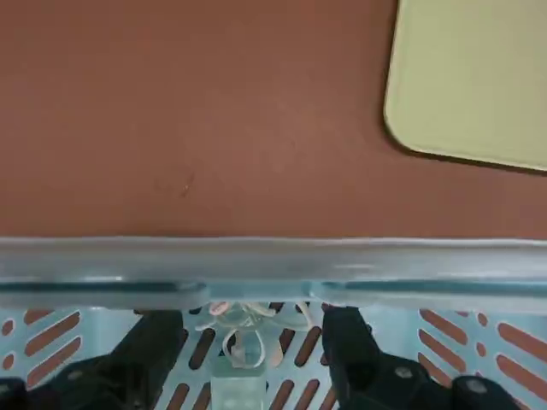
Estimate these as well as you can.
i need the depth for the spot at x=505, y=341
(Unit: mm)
That's 182 mm.
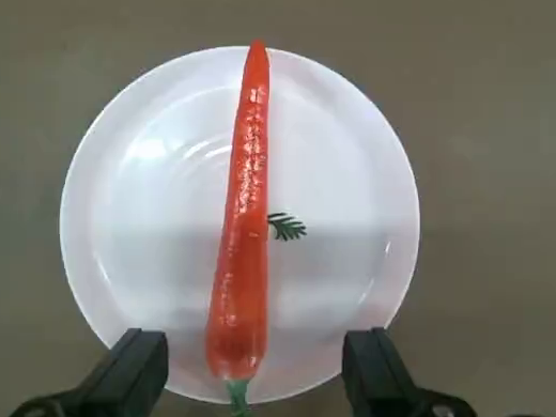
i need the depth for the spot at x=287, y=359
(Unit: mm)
That's 228 mm.
